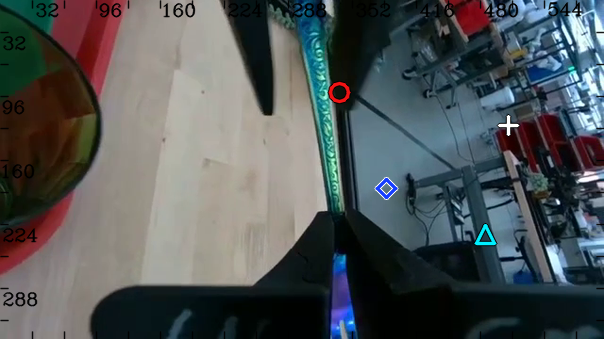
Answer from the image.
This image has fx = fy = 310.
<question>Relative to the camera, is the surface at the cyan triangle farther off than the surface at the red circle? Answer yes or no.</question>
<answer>Yes</answer>
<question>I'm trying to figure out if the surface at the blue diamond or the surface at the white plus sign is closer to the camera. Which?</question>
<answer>surface at the blue diamond</answer>
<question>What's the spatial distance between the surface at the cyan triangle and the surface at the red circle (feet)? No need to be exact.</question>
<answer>9</answer>
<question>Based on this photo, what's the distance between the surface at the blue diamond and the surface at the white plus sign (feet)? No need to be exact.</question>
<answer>12</answer>
